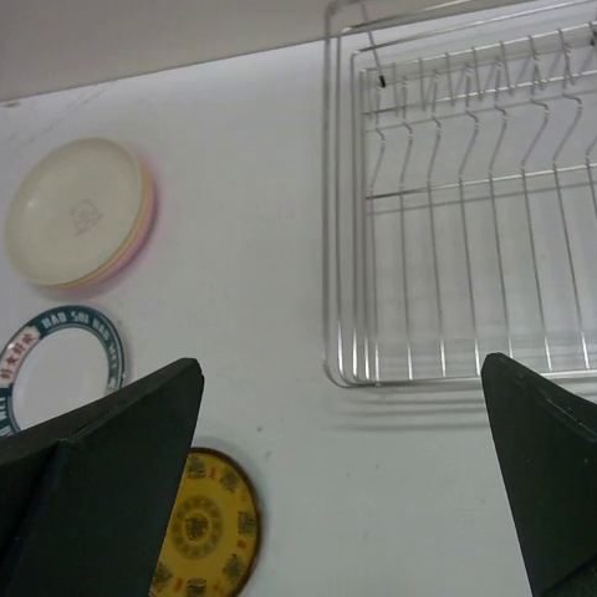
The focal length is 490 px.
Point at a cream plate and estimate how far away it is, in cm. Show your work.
Pixel: (77, 212)
Opposite edges: (29, 279), (118, 145)
Span in pixels = sqrt((118 - 29)^2 + (279 - 145)^2) = 161 px
Real span ≈ 20.1 cm
Depth = focal length * real span / span in pixels = 490 * 20.1 / 161 = 61.2 cm
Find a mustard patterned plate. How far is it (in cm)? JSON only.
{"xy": [212, 527], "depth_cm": 46.0}
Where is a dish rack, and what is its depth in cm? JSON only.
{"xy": [531, 225], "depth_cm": 48.1}
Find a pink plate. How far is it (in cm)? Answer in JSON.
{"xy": [144, 230], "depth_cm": 59.1}
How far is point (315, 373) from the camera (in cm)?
49.2
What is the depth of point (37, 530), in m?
0.07
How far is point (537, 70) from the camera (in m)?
0.53
